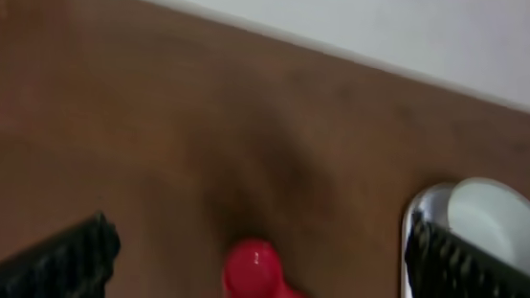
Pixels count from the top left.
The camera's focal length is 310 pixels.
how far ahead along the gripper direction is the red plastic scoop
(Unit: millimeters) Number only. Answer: 166
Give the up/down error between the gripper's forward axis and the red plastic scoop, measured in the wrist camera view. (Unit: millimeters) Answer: 230 down
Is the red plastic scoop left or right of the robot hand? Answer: left
